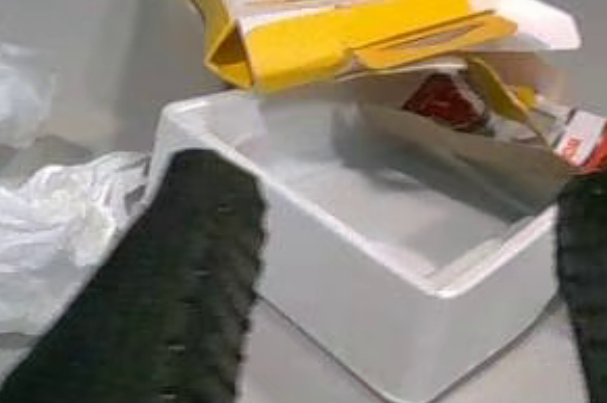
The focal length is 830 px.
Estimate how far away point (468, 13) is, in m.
0.248
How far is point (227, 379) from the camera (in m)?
0.077
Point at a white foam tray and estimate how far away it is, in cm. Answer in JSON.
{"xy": [389, 289], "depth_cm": 18.0}
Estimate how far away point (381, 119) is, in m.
0.275
